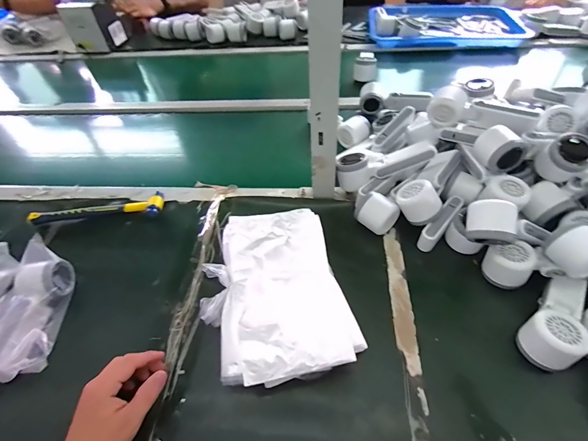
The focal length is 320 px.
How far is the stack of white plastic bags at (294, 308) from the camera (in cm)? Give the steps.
Edge pixels: (235, 215), (287, 381)
Real size: about 24.5 cm
Apparent size = sqrt((287 - 235)^2 + (381 - 215)^2) = 174 px
Distance = focal length * real size / apparent size = 320 * 24.5 / 174 = 45.1 cm
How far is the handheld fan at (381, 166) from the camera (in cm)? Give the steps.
Edge pixels: (337, 181), (434, 145)
Real size: about 18.1 cm
Apparent size = sqrt((434 - 337)^2 + (181 - 145)^2) = 103 px
Distance = focal length * real size / apparent size = 320 * 18.1 / 103 = 56.2 cm
